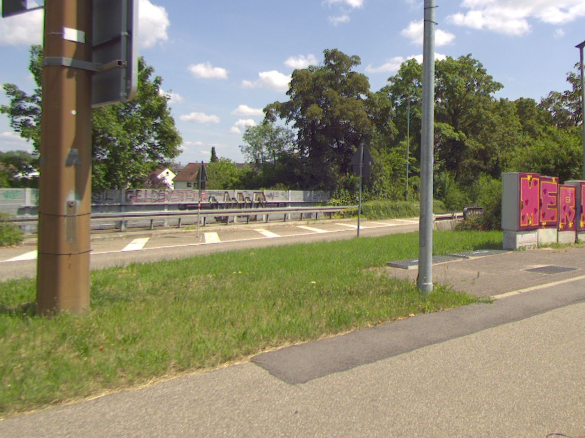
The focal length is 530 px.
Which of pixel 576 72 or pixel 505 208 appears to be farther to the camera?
pixel 576 72

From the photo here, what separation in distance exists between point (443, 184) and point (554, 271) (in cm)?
3644

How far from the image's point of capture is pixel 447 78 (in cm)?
4289

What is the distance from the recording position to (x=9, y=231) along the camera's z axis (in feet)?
59.5

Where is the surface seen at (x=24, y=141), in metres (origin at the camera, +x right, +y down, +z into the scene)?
(-9.52, -2.73, 20.03)

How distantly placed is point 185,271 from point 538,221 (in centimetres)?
682

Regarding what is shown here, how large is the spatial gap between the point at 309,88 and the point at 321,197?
6454 mm

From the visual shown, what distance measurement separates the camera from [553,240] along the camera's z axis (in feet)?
35.1

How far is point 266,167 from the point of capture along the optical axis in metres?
32.0

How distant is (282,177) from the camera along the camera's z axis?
32.1m

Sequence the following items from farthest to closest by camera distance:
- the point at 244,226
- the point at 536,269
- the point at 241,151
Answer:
1. the point at 241,151
2. the point at 244,226
3. the point at 536,269

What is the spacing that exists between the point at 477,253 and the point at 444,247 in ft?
3.92

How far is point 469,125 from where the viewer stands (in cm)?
4672

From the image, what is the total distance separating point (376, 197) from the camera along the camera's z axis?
3609 centimetres

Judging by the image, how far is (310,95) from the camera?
30957 millimetres

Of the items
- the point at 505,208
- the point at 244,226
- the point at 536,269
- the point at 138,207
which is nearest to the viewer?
the point at 536,269

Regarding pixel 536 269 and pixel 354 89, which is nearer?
pixel 536 269

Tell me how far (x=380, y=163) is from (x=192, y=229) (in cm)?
1713

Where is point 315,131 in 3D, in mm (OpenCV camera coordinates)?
(1429, -5216, 32730)

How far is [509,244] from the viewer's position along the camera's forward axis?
33.3ft

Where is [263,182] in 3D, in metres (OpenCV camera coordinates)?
(-1.71, -2.13, 32.11)

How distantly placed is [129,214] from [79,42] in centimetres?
1616
